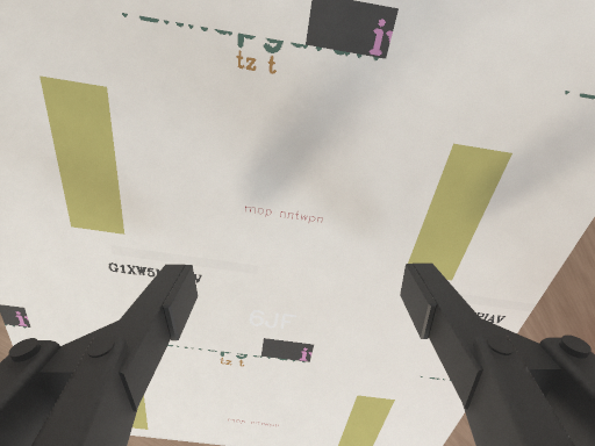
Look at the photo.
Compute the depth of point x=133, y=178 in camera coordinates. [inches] Close to 3.8 inches.
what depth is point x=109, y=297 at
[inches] That's 4.7 inches.
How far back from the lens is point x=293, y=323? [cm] Depth: 12.4 centimetres.
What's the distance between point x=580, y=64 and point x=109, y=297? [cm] ~17.0 centimetres
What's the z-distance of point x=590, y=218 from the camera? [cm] Estimated at 10.0 centimetres.
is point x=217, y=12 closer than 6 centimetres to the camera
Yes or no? No
